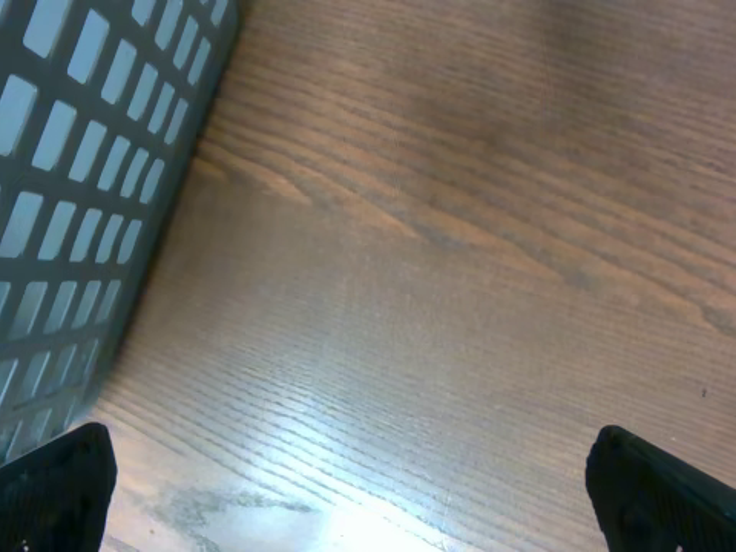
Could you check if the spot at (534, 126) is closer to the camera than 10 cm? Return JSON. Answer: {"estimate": false}
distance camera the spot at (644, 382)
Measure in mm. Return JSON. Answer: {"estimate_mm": 298}
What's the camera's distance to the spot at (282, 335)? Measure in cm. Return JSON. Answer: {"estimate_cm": 32.0}
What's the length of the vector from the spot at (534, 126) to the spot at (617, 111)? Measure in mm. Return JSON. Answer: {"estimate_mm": 49}
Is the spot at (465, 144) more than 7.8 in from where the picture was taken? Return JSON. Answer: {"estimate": true}
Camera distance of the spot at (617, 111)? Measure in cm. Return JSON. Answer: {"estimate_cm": 30.7}
